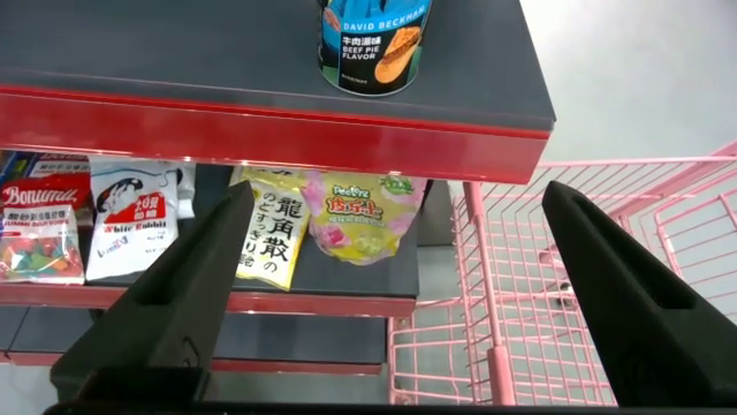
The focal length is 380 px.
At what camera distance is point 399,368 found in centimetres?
94.3

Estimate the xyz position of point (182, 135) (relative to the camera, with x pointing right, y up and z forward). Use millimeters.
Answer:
(-114, 46, 234)

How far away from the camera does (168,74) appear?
0.225m

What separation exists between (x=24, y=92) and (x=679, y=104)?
229.0 cm

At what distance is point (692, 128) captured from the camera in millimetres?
1698

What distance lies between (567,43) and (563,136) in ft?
1.948

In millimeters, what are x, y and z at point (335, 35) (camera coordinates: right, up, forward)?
(-17, 95, 205)

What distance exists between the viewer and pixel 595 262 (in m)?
0.098

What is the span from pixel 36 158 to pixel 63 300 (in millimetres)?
253

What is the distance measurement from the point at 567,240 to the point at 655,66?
2.298 m

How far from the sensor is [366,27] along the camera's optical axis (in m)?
0.194

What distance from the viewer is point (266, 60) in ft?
0.786

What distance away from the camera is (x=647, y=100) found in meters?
1.746

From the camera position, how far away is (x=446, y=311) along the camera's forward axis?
3.507ft

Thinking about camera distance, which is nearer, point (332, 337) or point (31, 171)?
point (31, 171)

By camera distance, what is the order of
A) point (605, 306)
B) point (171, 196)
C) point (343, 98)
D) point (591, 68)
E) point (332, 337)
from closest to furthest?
point (605, 306), point (343, 98), point (171, 196), point (332, 337), point (591, 68)

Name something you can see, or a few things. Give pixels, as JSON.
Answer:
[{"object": "pink wire cart", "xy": [553, 287]}]

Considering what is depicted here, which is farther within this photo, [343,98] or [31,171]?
[31,171]
